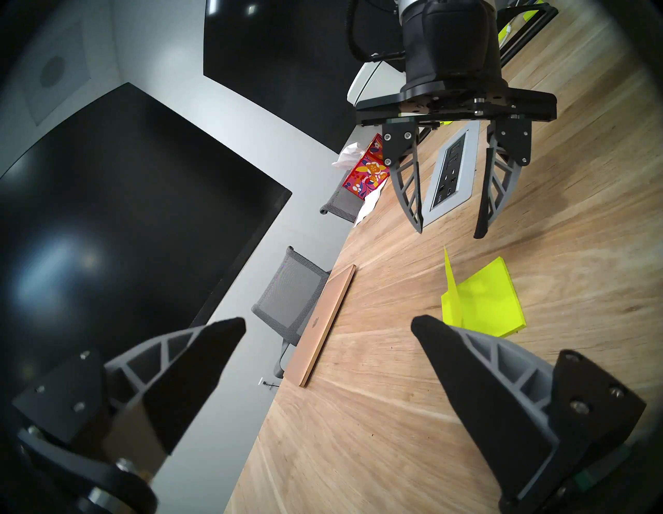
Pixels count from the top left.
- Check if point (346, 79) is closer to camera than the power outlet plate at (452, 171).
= no
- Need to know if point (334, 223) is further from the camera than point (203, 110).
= yes
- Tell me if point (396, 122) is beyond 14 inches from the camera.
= no
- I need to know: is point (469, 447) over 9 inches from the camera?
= no
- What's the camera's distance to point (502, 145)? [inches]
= 6.7
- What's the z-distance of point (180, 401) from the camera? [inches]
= 2.7
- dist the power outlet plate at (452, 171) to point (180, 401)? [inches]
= 18.8
